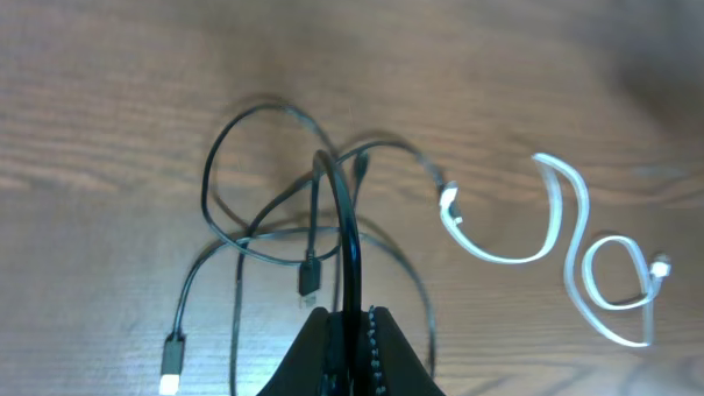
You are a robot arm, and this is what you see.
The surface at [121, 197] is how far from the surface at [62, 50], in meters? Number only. 0.126
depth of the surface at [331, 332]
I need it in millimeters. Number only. 81
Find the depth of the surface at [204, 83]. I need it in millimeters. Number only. 327
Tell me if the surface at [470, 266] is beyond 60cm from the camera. No.
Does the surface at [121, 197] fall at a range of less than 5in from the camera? No.
